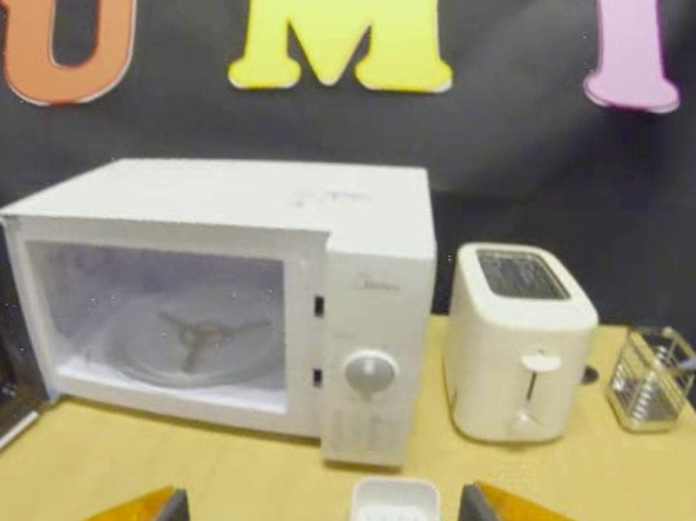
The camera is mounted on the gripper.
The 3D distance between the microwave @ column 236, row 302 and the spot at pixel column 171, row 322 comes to ninety-two millimetres.
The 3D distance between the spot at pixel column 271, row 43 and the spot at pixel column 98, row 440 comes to seven hundred twenty-six millimetres.
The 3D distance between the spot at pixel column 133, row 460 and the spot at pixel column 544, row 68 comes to eight hundred forty-one millimetres.
